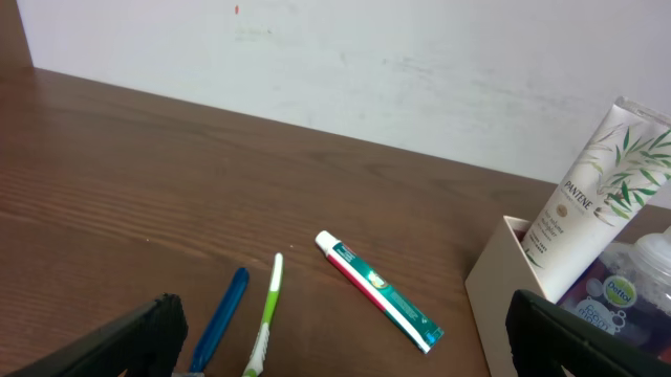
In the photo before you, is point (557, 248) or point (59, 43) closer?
point (557, 248)

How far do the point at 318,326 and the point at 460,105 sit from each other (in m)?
0.444

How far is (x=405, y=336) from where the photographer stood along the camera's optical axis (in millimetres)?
288

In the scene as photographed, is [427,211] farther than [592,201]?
Yes

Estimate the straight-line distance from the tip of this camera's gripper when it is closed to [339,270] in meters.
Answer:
0.245

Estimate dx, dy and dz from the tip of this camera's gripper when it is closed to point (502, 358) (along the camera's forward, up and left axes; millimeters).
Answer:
(-13, -8, -41)

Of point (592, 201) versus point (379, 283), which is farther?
point (379, 283)

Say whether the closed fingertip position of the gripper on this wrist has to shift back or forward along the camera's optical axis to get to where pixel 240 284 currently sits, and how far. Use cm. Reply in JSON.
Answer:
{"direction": "forward", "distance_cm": 19.2}

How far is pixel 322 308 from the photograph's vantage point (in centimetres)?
29.4

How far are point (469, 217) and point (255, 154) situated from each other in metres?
0.315

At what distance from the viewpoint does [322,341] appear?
0.268m

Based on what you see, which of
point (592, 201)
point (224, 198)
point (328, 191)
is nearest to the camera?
point (592, 201)

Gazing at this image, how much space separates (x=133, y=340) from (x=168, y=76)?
2.009ft

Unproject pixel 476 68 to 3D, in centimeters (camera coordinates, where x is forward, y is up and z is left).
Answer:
(53.4, 19.1, -21.8)

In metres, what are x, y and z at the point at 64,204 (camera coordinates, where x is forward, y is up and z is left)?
(0.334, -0.015, 0.272)

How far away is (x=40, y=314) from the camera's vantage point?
24.0cm

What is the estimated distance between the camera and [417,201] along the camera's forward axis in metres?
0.479

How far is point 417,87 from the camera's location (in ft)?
1.829

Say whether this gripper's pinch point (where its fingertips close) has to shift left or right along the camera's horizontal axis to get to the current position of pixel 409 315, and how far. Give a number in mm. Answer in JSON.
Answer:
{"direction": "right", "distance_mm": 62}

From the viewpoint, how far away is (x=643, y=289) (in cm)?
23.5

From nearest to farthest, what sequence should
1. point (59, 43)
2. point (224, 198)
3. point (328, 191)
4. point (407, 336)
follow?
point (407, 336)
point (224, 198)
point (328, 191)
point (59, 43)

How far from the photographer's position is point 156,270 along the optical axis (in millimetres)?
292

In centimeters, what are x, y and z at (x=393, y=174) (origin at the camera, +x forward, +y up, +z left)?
(53.1, 2.4, -8.6)

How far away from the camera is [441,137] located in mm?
603

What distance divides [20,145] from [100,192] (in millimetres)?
142

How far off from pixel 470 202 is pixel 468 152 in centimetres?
14.3

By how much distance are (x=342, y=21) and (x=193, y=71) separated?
0.265 m
